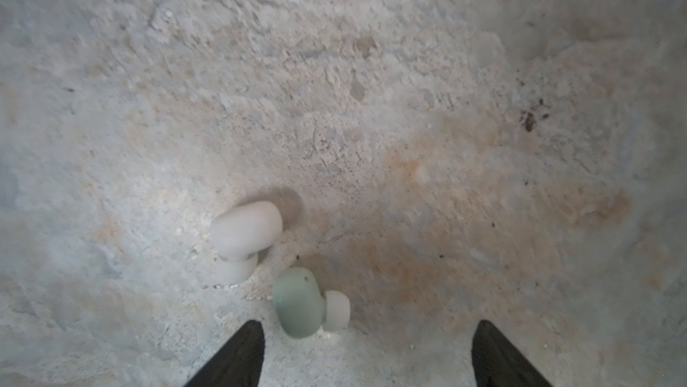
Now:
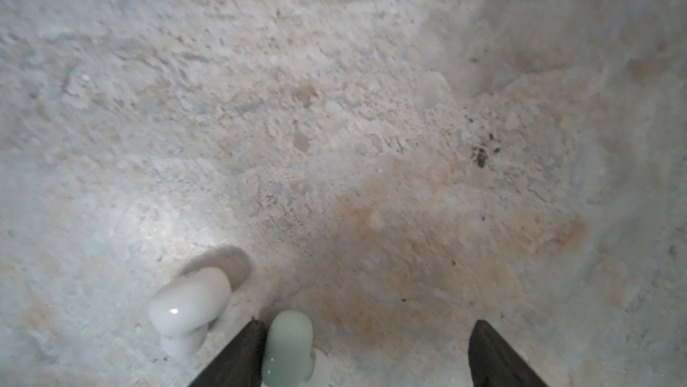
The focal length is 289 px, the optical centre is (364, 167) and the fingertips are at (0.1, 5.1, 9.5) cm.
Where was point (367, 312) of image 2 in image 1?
[405, 264]
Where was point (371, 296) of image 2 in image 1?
[410, 248]
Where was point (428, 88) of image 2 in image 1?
[482, 48]
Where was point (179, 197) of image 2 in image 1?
[241, 133]
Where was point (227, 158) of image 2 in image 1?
[288, 100]
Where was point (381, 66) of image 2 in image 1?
[439, 23]
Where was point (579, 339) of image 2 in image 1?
[613, 317]
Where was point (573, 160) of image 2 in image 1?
[622, 133]
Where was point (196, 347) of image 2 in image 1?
[245, 277]
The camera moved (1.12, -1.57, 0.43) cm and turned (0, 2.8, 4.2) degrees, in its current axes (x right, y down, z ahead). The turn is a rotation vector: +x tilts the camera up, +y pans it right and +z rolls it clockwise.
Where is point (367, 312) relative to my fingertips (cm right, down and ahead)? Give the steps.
Match in image 1: (405, 264)
Lens distortion: small
Corrected for the turn = (405, 264) rotated by (0, -2.8, -4.2) degrees = (398, 261)
Shift in y = 261 − 312 = -51 px
Pixels from centre = 261 − 167 = 94 px
Depth = (focal length × move down − pixels from centre × move ahead) ÷ shift = (289 × (-1.57) − 94 × 0.43) ÷ (-51) = (-453.73 − 40.42) ÷ (-51) = -494.15 ÷ (-51) = 9.7 cm
Right of the camera ≈ 0.1 cm
Down from the camera ≈ 4.5 cm
Offset = (right, down, depth) − fingertips = (0.1, 4.5, 9.7) − (0.1, 5.1, 9.5) = (0.0, -0.6, 0.2) cm
Would closing now pinch that exact spot? yes
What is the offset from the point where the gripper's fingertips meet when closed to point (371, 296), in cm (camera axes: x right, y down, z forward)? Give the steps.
Match in image 1: (410, 248)
Lens distortion: small
Corrected for the turn = (410, 248) rotated by (0, -2.8, -4.2) degrees = (401, 244)
Shift in y = 244 − 296 = -52 px
Pixels from centre = 244 − 167 = 77 px
Depth = (focal length × move down − pixels from centre × move ahead) ÷ shift = (289 × (-1.57) − 77 × 0.43) ÷ (-52) = (-453.73 − 33.11) ÷ (-52) = -486.84 ÷ (-52) = 9.4 cm
Right of the camera ≈ 0.2 cm
Down from the camera ≈ 3.9 cm
Offset = (right, down, depth) − fingertips = (0.2, 3.9, 9.4) − (0.1, 5.1, 9.5) = (0.1, -1.2, -0.1) cm
Would closing now pinch that exact spot? maybe
